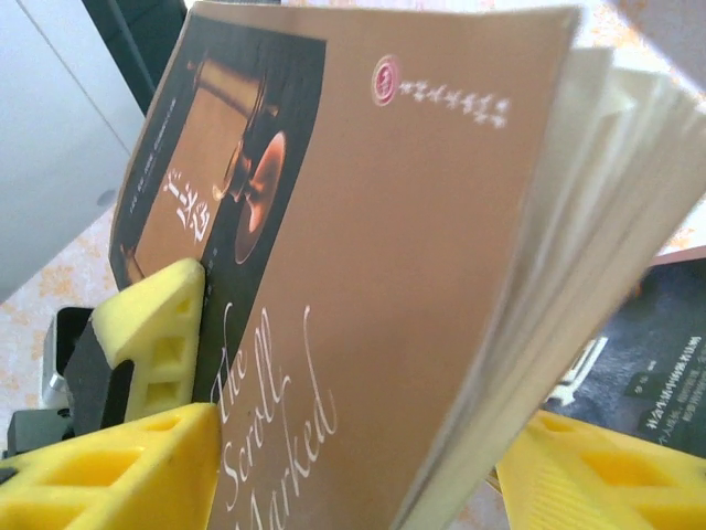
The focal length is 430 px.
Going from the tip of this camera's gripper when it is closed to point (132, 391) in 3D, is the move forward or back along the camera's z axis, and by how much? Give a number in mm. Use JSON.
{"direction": "forward", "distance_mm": 30}

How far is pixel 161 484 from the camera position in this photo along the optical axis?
66 millimetres

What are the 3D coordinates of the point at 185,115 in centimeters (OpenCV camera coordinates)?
(-6.8, -5.8, 17.0)

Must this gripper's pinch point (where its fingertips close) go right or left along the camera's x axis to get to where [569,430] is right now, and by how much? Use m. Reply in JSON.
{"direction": "right", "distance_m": 0.038}

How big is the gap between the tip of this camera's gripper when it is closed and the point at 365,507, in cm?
2.5

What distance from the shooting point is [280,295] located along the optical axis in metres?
0.10

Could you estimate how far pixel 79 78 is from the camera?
1.61 meters

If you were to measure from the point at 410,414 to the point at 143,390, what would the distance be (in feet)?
0.32

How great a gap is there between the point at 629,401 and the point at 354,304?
0.616 ft

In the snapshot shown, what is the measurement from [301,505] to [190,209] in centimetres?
10.9

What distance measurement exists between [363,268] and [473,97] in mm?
32

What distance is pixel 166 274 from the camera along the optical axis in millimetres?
139

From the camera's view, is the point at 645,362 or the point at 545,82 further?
the point at 645,362

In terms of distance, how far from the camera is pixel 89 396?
0.13m

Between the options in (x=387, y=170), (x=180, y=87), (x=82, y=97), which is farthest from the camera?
(x=82, y=97)

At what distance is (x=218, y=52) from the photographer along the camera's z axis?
0.15 meters

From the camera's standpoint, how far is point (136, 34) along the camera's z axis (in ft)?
7.42

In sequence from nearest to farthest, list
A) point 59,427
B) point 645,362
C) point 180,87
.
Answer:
point 59,427 → point 180,87 → point 645,362

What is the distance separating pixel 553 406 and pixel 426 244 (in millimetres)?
224

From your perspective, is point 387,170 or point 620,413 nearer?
point 387,170

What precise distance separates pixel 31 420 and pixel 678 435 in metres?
0.24

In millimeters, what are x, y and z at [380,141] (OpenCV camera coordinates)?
(4, -20, 73)

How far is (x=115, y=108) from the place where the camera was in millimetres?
1819

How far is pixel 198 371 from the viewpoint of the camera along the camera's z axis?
0.439 ft

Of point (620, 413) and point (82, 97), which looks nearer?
point (620, 413)

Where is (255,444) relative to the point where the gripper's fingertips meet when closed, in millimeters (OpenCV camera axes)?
(-24, 6, 4)

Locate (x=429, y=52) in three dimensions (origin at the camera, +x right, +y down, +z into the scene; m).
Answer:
(0.011, -0.031, 0.064)
